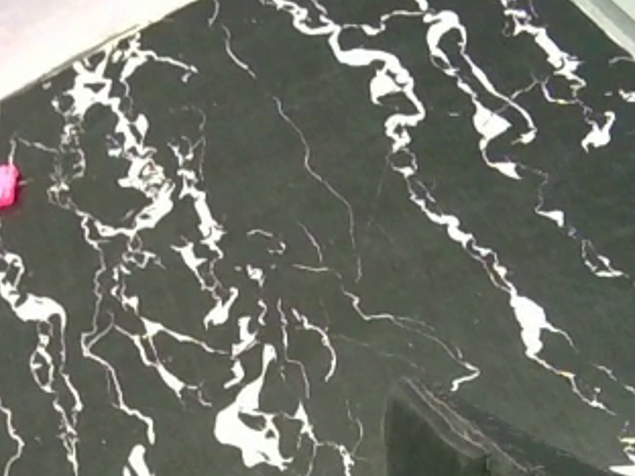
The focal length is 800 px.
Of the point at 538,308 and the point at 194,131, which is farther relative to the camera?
the point at 194,131

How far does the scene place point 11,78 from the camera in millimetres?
514

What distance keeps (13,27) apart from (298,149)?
220 mm

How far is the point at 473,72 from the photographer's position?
1.407 ft

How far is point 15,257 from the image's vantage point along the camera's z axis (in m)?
0.428

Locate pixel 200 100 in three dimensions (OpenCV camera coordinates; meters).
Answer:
(-0.068, -0.079, 0.463)

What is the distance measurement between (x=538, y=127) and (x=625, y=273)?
87 mm

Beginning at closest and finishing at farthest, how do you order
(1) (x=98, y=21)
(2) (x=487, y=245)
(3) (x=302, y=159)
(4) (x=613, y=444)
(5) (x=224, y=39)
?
(4) (x=613, y=444), (2) (x=487, y=245), (3) (x=302, y=159), (5) (x=224, y=39), (1) (x=98, y=21)

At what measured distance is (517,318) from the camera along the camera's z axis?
1.135ft

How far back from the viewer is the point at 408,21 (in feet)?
1.510

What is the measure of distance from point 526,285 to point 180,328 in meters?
0.156

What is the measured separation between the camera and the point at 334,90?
0.444 meters

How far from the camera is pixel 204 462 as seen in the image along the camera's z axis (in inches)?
13.23

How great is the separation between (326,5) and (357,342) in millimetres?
223

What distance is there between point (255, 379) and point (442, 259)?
0.324 ft

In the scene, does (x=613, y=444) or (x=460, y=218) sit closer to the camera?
(x=613, y=444)

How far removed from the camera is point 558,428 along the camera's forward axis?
1.037 ft

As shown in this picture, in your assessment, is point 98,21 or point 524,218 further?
point 98,21

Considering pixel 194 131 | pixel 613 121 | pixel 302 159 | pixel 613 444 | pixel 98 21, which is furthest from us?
pixel 98 21

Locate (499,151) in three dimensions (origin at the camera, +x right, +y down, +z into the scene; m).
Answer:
(0.084, -0.040, 0.397)

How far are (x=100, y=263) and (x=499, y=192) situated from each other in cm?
20.0

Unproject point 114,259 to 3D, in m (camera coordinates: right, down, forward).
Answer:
(-0.106, 0.011, 0.411)

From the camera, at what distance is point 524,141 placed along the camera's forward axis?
39.7cm
